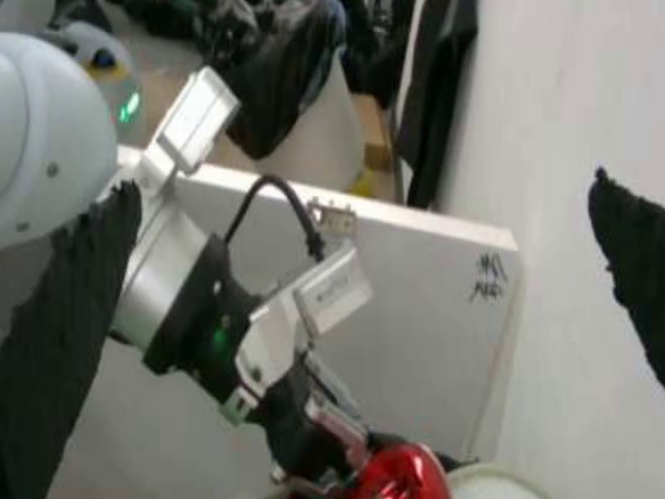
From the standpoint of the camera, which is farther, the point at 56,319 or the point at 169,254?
the point at 169,254

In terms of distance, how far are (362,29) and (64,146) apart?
1.820 meters

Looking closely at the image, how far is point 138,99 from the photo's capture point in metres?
1.147

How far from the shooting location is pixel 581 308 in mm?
393

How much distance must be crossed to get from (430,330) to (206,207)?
230mm

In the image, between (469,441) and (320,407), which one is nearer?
(320,407)

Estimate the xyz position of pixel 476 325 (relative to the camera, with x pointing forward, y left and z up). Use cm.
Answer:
(53.8, -13.9, -5.5)

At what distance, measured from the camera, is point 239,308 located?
0.401 m

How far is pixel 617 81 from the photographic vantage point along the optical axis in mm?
373

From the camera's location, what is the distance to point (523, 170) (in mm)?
544

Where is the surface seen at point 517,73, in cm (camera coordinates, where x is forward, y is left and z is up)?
(59.0, -19.9, 14.1)

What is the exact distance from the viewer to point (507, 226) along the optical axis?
57.1 centimetres

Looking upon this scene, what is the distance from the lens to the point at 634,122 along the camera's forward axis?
345mm

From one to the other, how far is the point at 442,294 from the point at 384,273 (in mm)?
57

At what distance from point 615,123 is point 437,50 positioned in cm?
48.8

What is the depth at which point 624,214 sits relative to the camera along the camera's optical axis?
110 mm

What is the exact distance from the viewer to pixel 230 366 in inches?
15.56

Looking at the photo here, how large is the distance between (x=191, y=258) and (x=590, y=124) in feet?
0.977

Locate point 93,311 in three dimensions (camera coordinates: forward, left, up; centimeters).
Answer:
(10.3, 4.4, -0.9)

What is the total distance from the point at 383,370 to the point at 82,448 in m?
0.345

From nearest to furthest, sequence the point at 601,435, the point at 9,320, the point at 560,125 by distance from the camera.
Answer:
the point at 9,320 < the point at 601,435 < the point at 560,125

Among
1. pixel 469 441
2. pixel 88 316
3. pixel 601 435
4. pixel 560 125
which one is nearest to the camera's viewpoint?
pixel 88 316

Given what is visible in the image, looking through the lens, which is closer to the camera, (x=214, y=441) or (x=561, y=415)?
(x=561, y=415)
